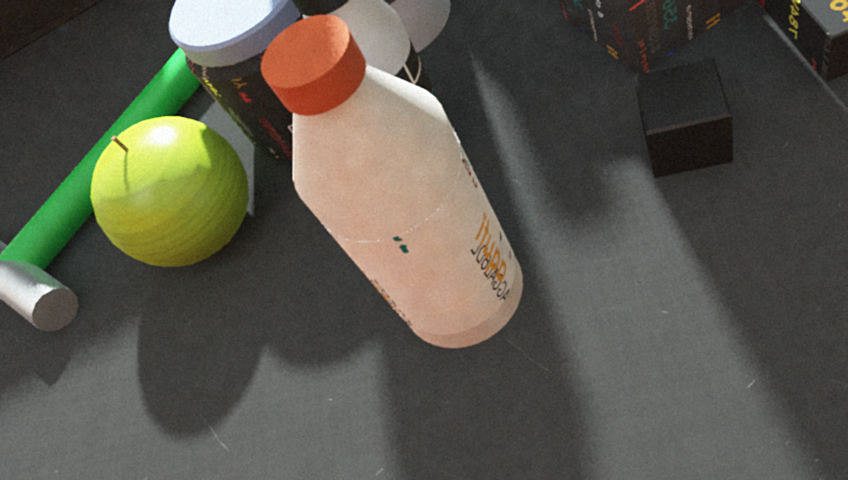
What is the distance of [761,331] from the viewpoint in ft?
0.97

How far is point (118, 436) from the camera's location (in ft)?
1.24

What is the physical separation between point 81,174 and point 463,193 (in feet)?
0.98

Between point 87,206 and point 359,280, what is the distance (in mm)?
204

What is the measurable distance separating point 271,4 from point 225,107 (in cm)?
6.9

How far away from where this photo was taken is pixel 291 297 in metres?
0.39

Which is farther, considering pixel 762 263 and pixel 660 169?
pixel 660 169

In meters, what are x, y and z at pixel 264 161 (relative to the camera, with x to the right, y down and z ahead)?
(-0.097, -0.047, 0.449)

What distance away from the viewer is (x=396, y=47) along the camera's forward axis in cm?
32.5

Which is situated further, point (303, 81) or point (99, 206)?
point (99, 206)

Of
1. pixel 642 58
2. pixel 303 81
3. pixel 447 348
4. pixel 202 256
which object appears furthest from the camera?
pixel 202 256

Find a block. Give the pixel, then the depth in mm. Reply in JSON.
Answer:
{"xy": [685, 118], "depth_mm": 317}

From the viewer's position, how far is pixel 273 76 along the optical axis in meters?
0.23

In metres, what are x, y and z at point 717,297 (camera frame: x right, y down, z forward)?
(0.122, 0.024, 0.308)

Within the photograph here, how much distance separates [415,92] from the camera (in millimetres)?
256

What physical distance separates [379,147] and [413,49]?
0.12 meters

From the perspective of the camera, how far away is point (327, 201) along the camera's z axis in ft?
0.82

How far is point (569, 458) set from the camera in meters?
0.29
